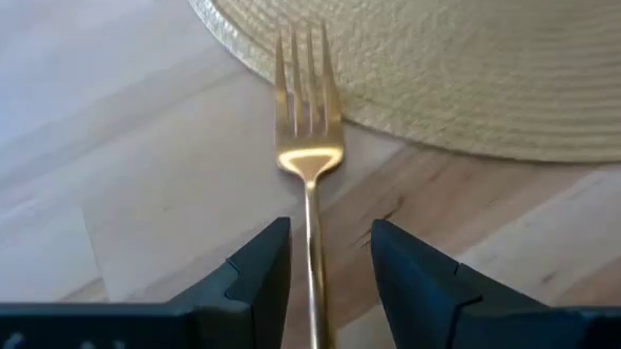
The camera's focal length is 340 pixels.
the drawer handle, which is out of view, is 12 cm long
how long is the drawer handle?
12 cm
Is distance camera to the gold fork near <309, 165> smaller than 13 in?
Yes.
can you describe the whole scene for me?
a gold-colored fork lies on a light wood-look surface with its tines pointing away from the camera. the tines reach the edge of a round, tan woven mat in the upper right. two dark gripper fingers come in from the bottom, on either side of the fork's handle.
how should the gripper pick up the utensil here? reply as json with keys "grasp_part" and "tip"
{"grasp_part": "handle", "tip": "close the fingers on either side of the thin handle and lift gently, keeping clear of the tines"}
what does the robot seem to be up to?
probably picking up or placing a fork
